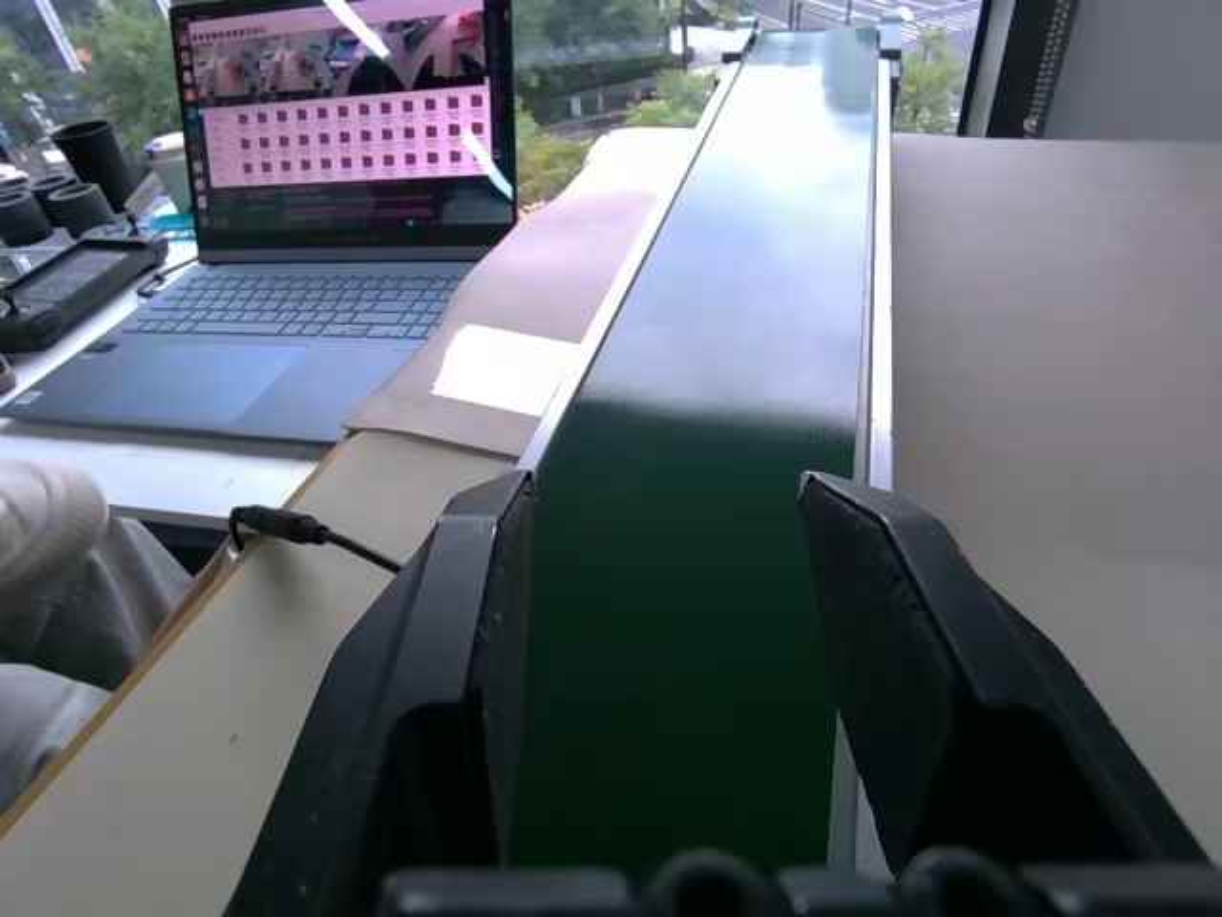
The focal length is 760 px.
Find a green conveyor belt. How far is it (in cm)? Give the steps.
Position in the image: (718, 400)
Edges: (552, 434), (854, 457)
Apparent span = sqrt((854 - 552)**2 + (457 - 434)**2) = 303 px
True span ~ 7.3 cm
Depth = focal length * true span / apparent span = 760 * 7.3 / 303 = 18.3 cm
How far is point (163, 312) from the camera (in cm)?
58.8
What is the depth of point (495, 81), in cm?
55.2
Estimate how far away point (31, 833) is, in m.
0.21
